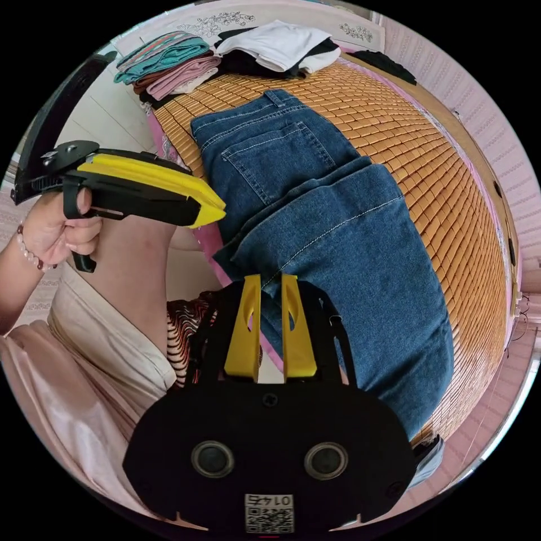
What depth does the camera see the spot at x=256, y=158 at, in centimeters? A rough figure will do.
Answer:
Close to 18 cm.
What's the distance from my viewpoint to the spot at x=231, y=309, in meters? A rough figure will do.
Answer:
About 0.09 m.
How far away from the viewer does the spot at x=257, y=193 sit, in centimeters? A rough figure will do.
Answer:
18 cm.
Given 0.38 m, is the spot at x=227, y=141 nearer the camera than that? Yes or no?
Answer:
yes
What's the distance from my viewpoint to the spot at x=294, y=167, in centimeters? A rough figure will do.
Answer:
18 cm or so.
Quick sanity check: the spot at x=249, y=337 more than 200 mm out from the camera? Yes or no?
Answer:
no
